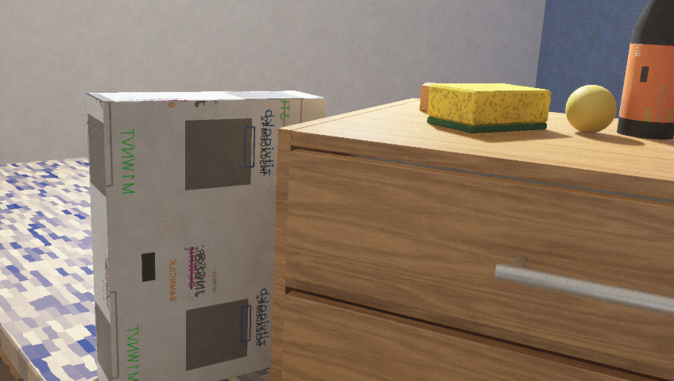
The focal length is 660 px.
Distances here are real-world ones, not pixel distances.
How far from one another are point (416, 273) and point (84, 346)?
38.6cm

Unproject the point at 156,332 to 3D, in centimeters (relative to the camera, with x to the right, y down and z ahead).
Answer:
(-15.9, 12.5, 58.4)

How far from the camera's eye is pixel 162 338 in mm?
588

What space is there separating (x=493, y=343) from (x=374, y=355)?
0.094 metres

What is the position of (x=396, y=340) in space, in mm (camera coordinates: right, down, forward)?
(45, 115, 506)

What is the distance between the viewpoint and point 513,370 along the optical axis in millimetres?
469

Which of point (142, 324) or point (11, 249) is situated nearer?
point (142, 324)

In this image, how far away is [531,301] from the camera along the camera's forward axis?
454 mm

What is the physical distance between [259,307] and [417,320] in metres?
0.205

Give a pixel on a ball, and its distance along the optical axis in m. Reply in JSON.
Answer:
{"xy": [590, 109], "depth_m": 0.573}

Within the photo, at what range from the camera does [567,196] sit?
0.429 m

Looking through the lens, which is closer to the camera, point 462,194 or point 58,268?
point 462,194

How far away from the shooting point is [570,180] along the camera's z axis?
1.437 feet

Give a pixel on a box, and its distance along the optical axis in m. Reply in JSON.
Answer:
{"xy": [185, 229], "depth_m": 0.575}

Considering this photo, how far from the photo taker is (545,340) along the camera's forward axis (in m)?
0.467

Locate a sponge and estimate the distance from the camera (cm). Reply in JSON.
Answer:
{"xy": [488, 107], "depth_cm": 56.0}

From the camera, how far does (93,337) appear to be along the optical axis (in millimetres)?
702

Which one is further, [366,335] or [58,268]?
[58,268]

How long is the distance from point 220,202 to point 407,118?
192mm

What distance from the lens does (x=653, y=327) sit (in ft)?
1.384
